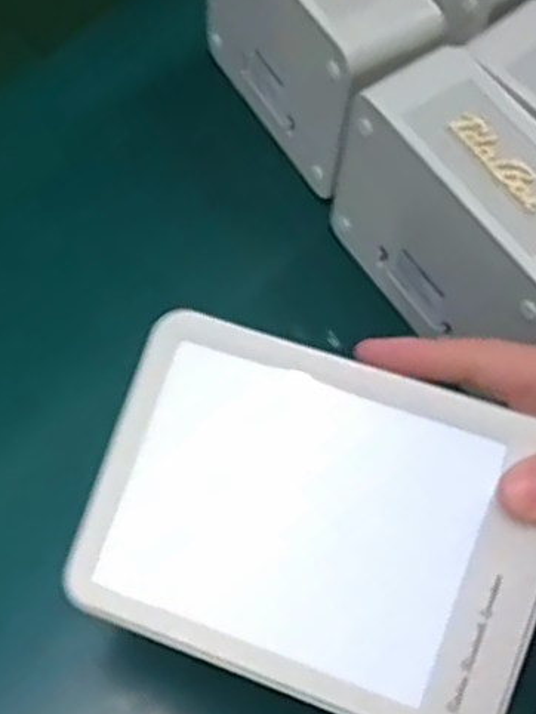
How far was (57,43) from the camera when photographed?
1.769 feet

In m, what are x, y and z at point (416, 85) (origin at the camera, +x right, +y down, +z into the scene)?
(0.064, -0.118, 0.400)

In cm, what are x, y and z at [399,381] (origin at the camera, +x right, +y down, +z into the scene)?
(4.0, 0.8, 27.2)

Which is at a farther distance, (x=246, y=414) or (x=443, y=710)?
(x=246, y=414)

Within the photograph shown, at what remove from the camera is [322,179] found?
48.8 centimetres

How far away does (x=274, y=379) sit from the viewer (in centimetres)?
27.4

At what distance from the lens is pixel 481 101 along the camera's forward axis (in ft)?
1.305

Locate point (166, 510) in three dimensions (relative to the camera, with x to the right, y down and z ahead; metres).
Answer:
(-0.033, 0.050, 0.273)

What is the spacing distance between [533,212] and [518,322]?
44 millimetres

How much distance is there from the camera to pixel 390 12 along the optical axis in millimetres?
427

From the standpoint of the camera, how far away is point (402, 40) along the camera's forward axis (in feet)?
1.391

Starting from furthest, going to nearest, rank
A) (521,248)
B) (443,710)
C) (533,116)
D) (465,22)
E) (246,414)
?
(465,22)
(533,116)
(521,248)
(246,414)
(443,710)

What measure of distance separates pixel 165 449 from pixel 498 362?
12.0cm

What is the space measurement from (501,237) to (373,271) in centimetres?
11.1

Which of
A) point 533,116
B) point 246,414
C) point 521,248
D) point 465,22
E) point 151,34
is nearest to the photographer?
point 246,414

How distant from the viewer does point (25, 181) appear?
0.555 meters

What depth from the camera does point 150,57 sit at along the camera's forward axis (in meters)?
0.534

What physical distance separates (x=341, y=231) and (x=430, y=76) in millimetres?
99

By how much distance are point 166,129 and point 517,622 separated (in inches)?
15.33

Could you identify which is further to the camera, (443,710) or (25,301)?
(25,301)

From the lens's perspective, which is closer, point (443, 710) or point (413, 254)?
point (443, 710)

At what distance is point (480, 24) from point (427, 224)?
0.118 meters

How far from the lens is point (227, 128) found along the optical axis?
53.6 cm
